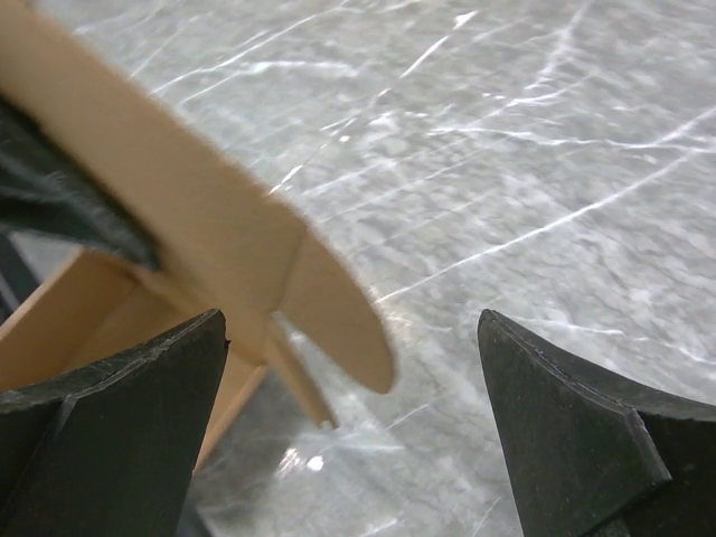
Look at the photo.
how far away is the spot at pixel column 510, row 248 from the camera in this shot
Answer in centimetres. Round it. 31 cm
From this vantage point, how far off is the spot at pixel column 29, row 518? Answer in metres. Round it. 0.07 m
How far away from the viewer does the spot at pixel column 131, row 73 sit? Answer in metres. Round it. 0.43 m
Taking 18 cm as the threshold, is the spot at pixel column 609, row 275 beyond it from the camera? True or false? true
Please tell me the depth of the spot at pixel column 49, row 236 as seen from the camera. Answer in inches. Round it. 7 in
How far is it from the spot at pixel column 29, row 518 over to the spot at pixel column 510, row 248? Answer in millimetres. 287 mm
